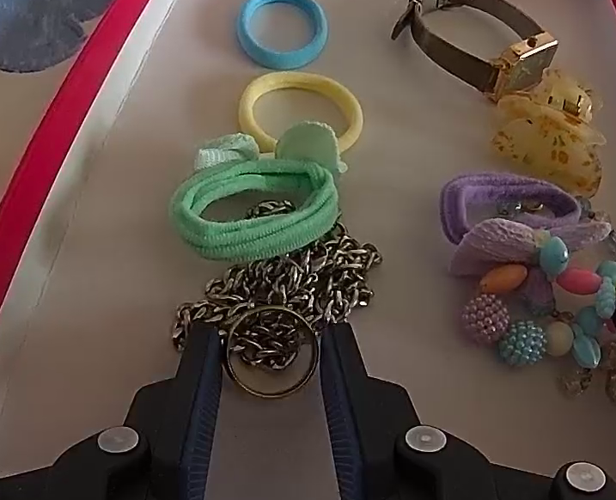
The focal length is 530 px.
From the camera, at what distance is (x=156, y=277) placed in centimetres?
13.7

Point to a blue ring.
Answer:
[279,28]

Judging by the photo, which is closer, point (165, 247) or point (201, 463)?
point (201, 463)

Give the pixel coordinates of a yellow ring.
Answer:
(301, 107)

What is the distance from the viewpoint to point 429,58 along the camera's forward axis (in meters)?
0.189

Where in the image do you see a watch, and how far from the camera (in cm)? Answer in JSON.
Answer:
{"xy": [484, 39], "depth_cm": 20.4}

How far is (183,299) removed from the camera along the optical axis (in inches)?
5.33

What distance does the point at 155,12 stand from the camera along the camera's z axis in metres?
0.169

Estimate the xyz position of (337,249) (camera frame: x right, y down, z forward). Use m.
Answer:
(0.008, 0.000, 0.144)

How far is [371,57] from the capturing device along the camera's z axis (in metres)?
0.185

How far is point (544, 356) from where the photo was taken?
0.143m

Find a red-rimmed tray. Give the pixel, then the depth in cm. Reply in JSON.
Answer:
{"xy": [56, 132], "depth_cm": 12.5}

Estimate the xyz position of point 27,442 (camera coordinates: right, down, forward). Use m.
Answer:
(-0.067, 0.048, 0.110)

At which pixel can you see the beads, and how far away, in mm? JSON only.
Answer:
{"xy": [545, 305], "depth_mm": 141}

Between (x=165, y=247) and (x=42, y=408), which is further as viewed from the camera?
(x=165, y=247)

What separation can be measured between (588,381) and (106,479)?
0.443 feet

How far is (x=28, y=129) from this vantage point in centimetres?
14.2

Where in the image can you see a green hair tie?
[252,210]

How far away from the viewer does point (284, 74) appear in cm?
16.9

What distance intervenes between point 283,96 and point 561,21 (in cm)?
15.3

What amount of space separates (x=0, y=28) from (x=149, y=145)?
0.072 m

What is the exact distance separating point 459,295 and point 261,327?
5.9cm

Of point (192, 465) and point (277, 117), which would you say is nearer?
point (192, 465)
